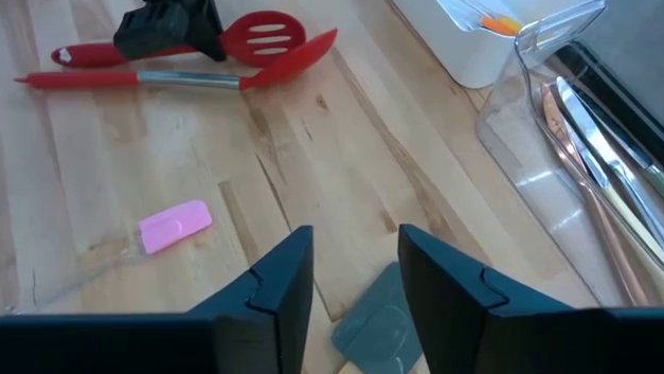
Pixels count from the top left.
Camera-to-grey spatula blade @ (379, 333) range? About 26.8 centimeters.
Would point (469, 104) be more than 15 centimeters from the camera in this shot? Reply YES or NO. YES.
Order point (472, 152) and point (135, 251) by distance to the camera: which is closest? Point (135, 251).
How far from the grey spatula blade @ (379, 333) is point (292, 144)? About 18.7 centimeters.
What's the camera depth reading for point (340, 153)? About 33.8 centimeters.
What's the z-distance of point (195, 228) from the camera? About 30.0 centimeters.
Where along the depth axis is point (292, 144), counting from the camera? About 34.0 centimeters.
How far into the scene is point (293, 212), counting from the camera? About 31.3 centimeters.
